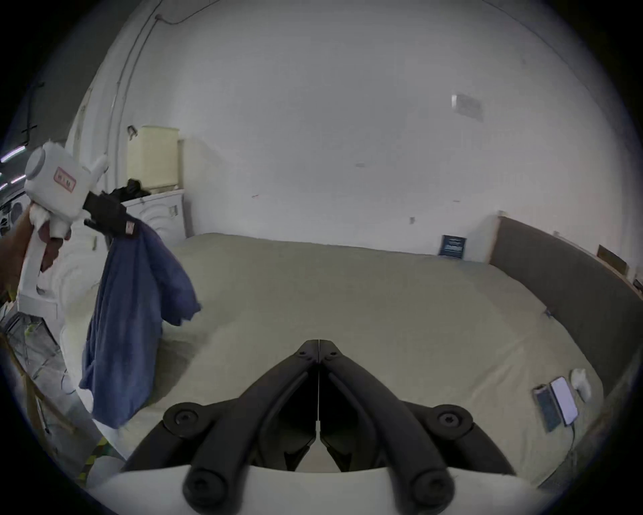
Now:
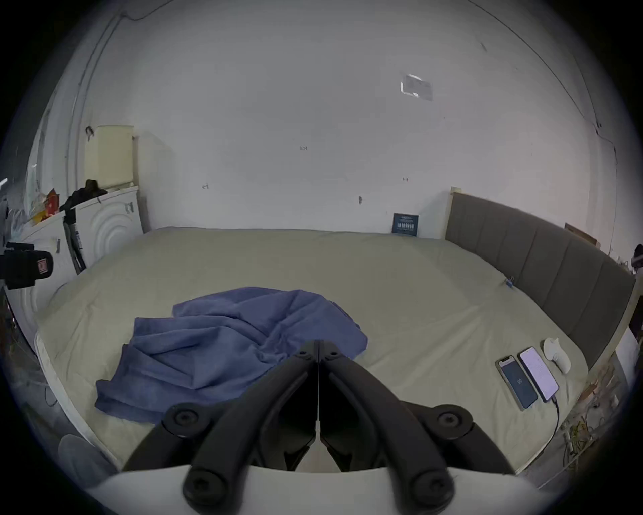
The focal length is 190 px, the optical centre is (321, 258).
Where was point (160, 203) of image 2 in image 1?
[206, 208]
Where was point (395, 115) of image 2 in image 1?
[446, 135]
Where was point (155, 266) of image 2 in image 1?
[205, 275]
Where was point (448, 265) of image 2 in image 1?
[494, 293]
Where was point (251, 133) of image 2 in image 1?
[304, 147]
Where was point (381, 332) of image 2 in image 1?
[440, 362]
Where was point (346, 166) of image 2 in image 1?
[399, 185]
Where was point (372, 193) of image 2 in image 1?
[423, 214]
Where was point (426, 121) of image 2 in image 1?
[475, 141]
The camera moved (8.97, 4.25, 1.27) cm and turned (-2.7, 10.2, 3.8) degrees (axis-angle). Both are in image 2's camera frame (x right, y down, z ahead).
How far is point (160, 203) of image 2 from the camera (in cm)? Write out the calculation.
Same point in image 1: (206, 208)
Lens distortion: too large to triangulate
Depth by eye ≈ 104.7 cm
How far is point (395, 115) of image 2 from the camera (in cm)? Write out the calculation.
Same point in image 1: (446, 135)
Lens distortion: too large to triangulate
Depth by eye ≈ 85.2 cm
